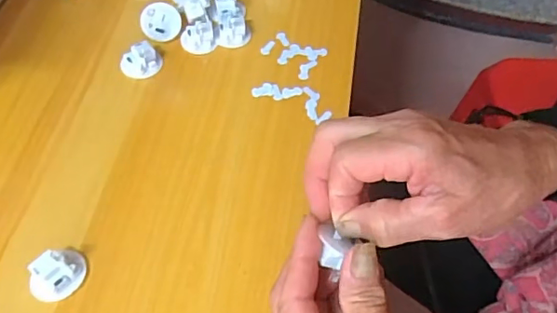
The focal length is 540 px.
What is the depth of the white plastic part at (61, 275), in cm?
33.7
